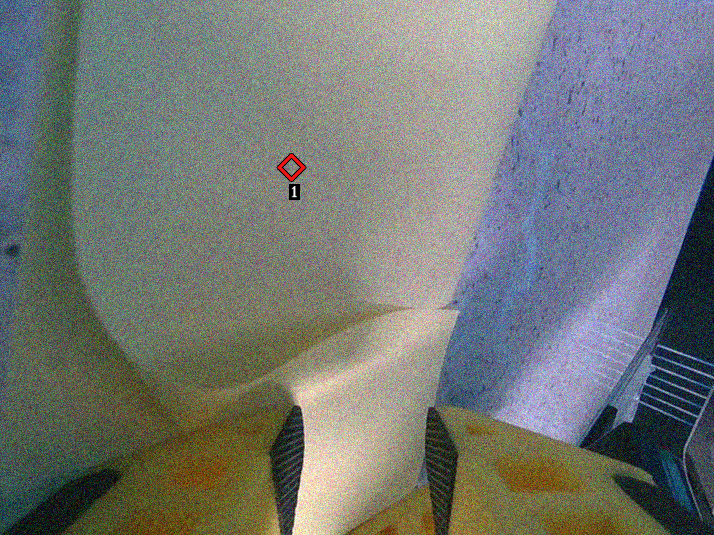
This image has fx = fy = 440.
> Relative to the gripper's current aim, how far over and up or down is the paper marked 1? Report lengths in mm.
About 13 millimetres left and 54 millimetres up.
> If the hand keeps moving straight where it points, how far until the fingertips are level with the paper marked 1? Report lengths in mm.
About 7 millimetres, forward only.
